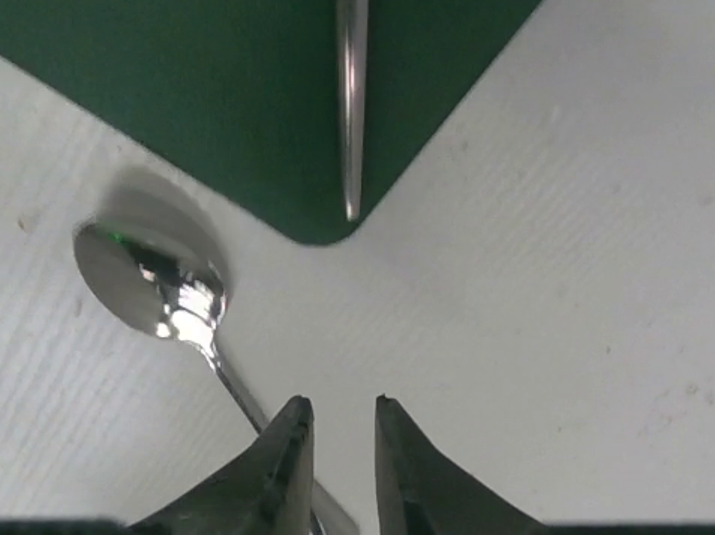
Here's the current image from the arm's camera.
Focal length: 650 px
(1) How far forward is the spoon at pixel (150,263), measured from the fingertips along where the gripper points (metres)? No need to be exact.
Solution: 0.06 metres.
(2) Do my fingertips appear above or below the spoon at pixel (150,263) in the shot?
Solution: Below.
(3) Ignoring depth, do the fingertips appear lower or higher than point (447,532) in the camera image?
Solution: Higher.
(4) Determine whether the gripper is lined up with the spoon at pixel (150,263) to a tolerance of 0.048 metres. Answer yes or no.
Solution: No.
